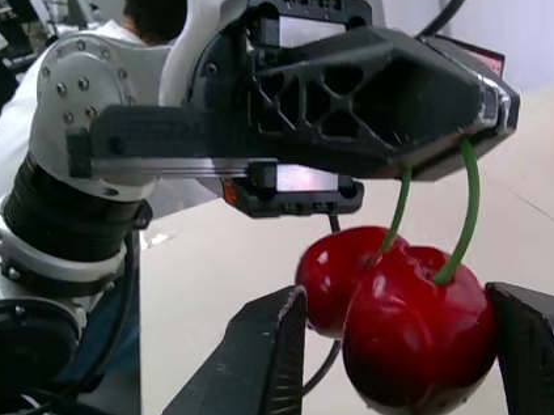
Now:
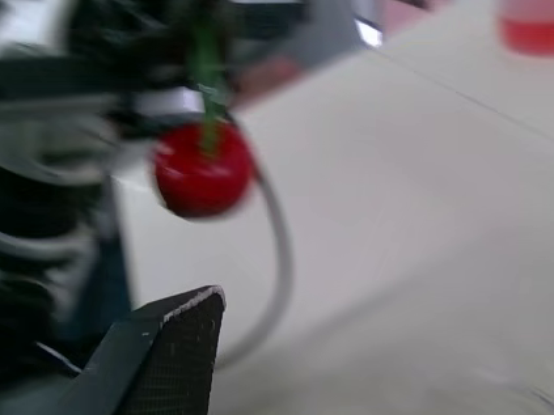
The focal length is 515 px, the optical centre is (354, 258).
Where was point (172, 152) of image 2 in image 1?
moved
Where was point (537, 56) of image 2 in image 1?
out of view
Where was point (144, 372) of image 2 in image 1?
on the gripper
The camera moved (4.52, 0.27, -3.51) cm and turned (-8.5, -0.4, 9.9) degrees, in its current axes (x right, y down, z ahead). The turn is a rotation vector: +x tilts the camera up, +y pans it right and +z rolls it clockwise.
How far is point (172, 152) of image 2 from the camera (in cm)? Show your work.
Match in image 1: it moved, so can't triangulate
Estimated depth ≈ 13.8 cm
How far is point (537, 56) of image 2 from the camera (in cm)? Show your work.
Match in image 1: out of view, so can't triangulate
Estimated depth ≈ 55.1 cm
